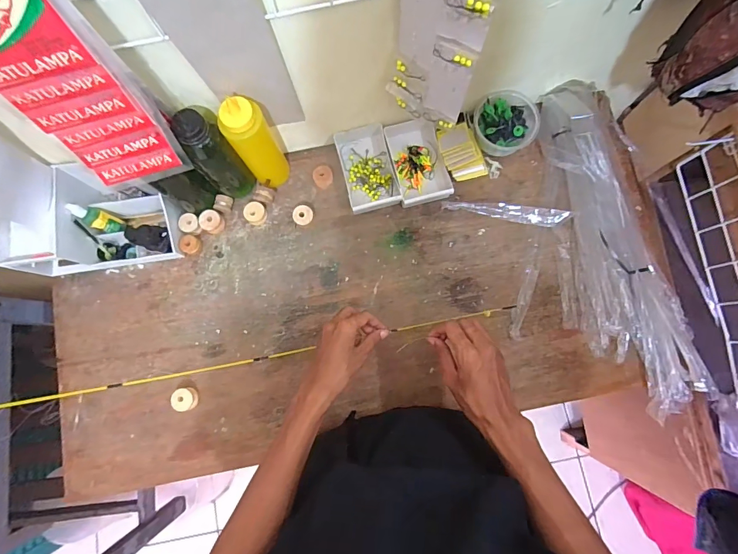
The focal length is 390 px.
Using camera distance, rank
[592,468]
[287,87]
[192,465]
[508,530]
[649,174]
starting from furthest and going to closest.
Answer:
[592,468], [649,174], [192,465], [287,87], [508,530]

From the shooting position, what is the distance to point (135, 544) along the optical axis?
0.844 metres

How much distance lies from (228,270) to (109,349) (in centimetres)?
22.4

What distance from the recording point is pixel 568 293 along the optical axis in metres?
0.619

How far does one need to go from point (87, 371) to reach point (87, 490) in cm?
17.5

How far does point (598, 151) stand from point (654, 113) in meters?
0.193

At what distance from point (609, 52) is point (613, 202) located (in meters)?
0.225

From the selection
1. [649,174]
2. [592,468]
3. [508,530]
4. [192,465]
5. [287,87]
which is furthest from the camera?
[592,468]

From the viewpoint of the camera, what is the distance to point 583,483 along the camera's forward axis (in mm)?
1225

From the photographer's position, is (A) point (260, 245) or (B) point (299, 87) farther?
(A) point (260, 245)

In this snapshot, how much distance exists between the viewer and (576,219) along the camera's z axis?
62.5cm

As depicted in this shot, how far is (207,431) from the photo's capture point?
0.613 m

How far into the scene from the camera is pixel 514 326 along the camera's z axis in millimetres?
615

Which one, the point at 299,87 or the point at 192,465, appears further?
the point at 192,465

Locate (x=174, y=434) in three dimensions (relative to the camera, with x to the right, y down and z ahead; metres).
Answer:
(-0.301, 0.244, 0.612)

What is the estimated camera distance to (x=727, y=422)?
64.5 centimetres

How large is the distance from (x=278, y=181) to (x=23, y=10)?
0.378 m

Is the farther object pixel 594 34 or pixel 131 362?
pixel 131 362

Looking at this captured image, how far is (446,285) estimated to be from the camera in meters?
0.639

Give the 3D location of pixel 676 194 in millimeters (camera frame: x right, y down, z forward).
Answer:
(515, -138, 662)

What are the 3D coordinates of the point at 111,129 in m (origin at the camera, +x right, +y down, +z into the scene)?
(-0.286, -0.163, 0.439)

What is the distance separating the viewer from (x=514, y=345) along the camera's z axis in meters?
0.610

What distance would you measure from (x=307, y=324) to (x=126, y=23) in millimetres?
433
